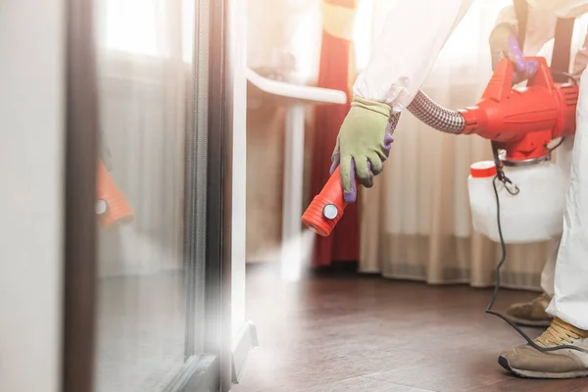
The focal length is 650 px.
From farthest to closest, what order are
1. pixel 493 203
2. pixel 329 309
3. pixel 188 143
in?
pixel 329 309, pixel 493 203, pixel 188 143

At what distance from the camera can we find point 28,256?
0.43m

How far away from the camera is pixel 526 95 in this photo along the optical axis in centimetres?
122

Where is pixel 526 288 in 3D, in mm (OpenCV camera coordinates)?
(684, 272, 1908)

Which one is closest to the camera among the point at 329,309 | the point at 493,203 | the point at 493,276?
the point at 493,203

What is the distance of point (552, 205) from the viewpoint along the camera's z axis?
1235mm

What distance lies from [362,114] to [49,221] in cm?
61

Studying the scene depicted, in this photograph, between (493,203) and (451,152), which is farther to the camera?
(451,152)

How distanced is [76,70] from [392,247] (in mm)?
1770

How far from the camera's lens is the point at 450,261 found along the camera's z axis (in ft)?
6.70

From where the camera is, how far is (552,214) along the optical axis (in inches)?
48.8

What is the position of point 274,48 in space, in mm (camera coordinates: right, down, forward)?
(-62, -475, 2092)

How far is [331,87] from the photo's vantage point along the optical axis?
83.9 inches

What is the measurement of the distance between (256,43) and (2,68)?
1.68 m

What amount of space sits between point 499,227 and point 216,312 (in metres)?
0.62

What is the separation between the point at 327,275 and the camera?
215 cm

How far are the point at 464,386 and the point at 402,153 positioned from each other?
4.03ft

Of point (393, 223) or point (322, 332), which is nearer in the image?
point (322, 332)

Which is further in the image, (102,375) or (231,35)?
(231,35)

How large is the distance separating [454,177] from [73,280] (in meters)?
1.72

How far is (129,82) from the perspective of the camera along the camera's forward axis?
23.6 inches

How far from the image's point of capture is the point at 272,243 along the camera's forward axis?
2.19 meters

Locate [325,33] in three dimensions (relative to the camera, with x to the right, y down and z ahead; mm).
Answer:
(105, -537, 2146)
